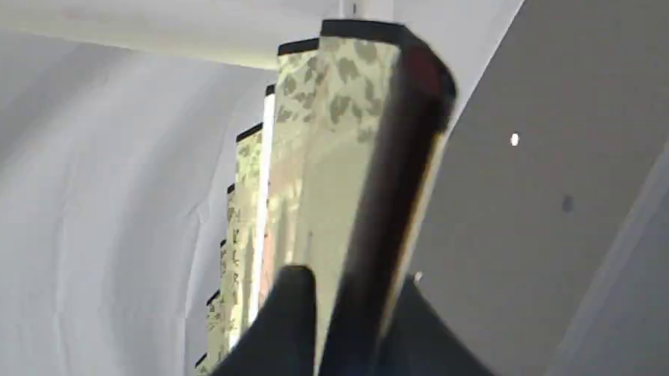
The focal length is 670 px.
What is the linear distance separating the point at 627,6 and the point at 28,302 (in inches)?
96.99

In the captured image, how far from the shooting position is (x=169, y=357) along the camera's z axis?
5.325 feet

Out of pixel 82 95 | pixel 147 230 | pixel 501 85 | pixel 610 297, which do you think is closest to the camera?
pixel 82 95

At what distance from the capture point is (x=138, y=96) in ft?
4.171

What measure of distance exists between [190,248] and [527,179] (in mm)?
2029

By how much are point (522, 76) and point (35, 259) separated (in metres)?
2.142

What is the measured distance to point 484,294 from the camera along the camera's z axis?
3.317 m

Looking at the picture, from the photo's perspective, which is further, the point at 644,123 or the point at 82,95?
the point at 644,123

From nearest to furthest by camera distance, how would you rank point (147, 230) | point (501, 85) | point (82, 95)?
point (82, 95)
point (147, 230)
point (501, 85)

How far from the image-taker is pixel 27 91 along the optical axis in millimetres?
1203

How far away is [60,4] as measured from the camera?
0.218m

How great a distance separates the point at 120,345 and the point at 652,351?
3.016 meters

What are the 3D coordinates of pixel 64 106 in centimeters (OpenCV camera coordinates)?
(-49.8, -15.1, 123.2)

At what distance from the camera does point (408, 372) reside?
0.082 m

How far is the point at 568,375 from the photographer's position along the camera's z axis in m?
3.606

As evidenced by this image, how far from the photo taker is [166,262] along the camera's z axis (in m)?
1.480

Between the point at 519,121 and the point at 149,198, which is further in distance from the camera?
the point at 519,121

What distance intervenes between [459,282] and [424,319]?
3.252 metres

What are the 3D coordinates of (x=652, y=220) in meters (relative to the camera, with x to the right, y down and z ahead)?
(1.498, 0.150, 3.212)

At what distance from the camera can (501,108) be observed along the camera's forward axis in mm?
2929

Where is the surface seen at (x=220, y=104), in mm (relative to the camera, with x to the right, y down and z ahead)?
(-228, -167, 1330)

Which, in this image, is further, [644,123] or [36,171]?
[644,123]

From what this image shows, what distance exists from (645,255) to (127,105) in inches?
110.97
